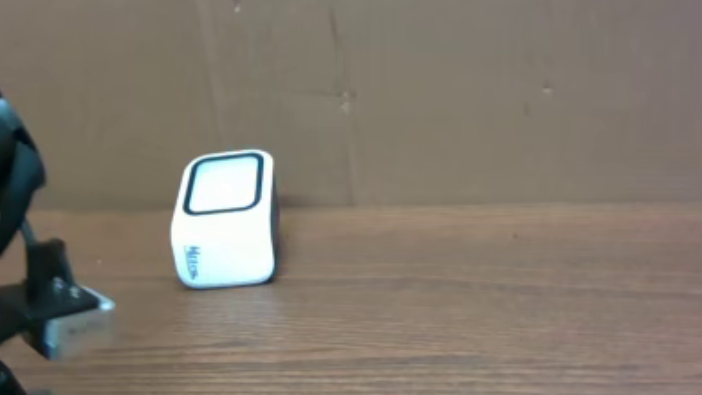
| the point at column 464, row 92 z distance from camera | 590 millimetres |
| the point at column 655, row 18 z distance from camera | 536 millimetres |
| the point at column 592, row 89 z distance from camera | 567 millimetres |
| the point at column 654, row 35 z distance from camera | 541 millimetres |
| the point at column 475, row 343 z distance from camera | 411 millimetres |
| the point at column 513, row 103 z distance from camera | 585 millimetres |
